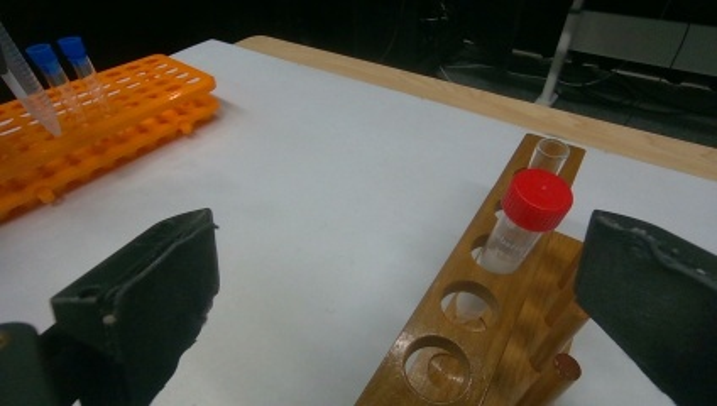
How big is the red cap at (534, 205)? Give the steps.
Actual span ≈ 2.2 cm
Edges: (524, 228), (551, 173)
Span in pixels = sqrt((551 - 524)^2 + (228 - 173)^2) = 61 px
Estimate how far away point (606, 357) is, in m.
0.210
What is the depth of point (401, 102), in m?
0.435
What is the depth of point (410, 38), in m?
1.555
